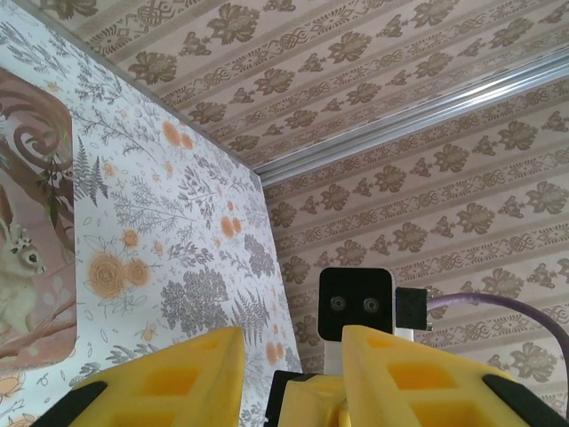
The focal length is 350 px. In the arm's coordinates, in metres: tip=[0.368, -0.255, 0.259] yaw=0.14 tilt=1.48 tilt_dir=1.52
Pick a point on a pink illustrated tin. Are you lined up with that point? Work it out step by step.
Pink illustrated tin: at (27, 222)
Going straight down, the gripper lands: left of the picture
Gap right in the picture: about -0.028 m, ignoring height (the point only appears right of the landing spot because of the viewpoint)
Gap up in the picture: about 0.099 m
Picture right, in the arm's axes = (cos(yaw), sin(yaw)) = (cos(0.14), sin(0.14)) = (0.990, 0.140)
Picture up, in the arm's axes = (-sin(yaw), cos(yaw)) = (-0.140, 0.990)
Move = gap right * picture right + gap up * picture up = -0.028 * (0.990, 0.140) + 0.099 * (-0.140, 0.990) = (-0.042, 0.094) m
New position = tip + move = (0.368, -0.255) + (-0.042, 0.094) = (0.326, -0.161) m
Distance to move = sqrt((-0.042)^2 + 0.094^2) = 0.103 m
Lined up (within 0.02 m)? 0.103 >= 0.02, so no
